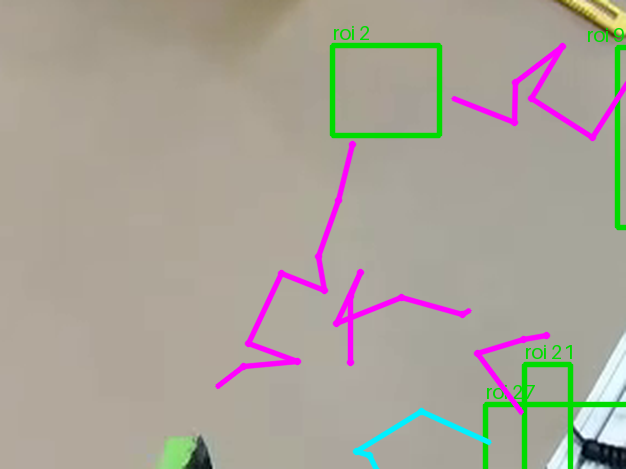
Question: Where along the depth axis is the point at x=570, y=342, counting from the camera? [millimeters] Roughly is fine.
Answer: 536

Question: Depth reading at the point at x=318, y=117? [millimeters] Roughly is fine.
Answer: 575

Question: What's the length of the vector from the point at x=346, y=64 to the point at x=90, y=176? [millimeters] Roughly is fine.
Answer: 207

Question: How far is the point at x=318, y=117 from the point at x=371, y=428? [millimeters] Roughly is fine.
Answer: 225

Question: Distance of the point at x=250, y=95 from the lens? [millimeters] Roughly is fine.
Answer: 576

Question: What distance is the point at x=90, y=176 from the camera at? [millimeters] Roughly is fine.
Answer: 553

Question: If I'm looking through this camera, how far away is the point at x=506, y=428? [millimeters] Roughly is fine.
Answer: 519

